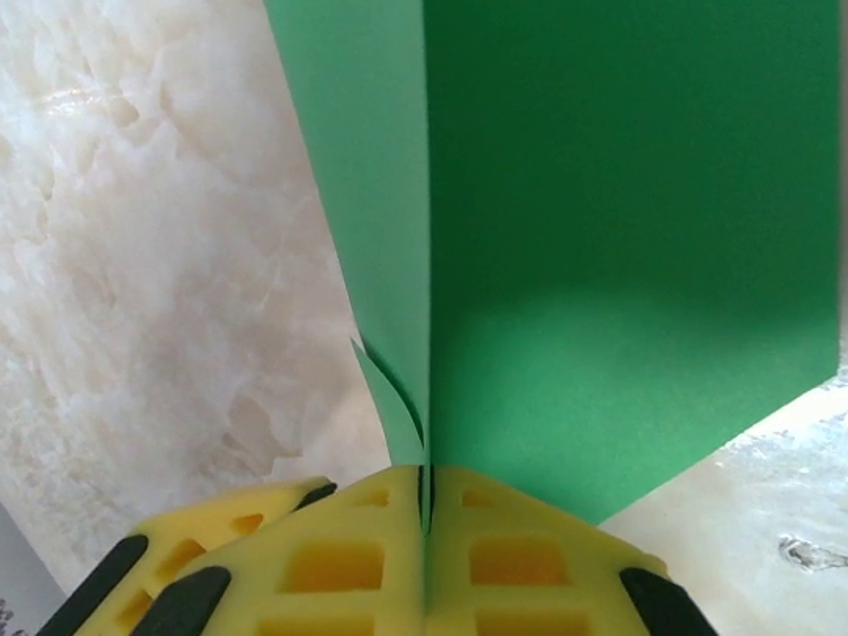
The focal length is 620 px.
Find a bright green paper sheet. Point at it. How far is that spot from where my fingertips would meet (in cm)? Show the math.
Where the fingertips would meet: at (428, 499), depth ≈ 9.3 cm
Bright green paper sheet: at (566, 87), depth ≈ 9.3 cm
Forward = object depth - fingertip depth = 9.3 - 9.3 = 0.0 cm
Right of the fingertips ≈ 2.1 cm
Down from the fingertips ≈ -6.2 cm
Total distance = sqrt(forward^2 + right^2 + down^2) = sqrt(0.0^2 + 2.1^2 + (-6.2)^2) = 6.5 cm
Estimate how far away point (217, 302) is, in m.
0.185
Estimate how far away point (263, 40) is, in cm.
12.9
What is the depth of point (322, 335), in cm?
16.0
